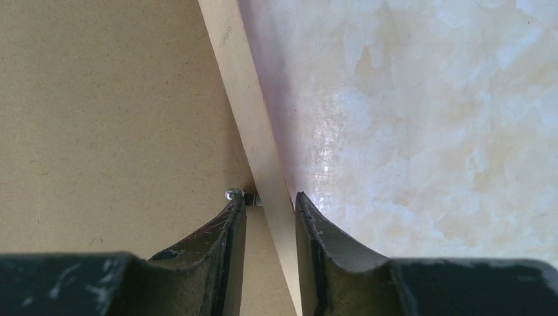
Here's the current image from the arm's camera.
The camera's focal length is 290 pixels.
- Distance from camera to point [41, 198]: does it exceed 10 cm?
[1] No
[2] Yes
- 2
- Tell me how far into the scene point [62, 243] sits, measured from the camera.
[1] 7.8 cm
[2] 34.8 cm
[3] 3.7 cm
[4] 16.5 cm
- 4
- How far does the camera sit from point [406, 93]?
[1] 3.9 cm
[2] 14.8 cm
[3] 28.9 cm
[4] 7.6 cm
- 2
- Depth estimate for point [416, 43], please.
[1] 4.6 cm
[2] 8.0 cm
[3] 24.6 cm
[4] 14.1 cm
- 4
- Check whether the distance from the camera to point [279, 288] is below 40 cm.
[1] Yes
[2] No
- 1
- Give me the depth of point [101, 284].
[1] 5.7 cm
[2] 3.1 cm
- 2
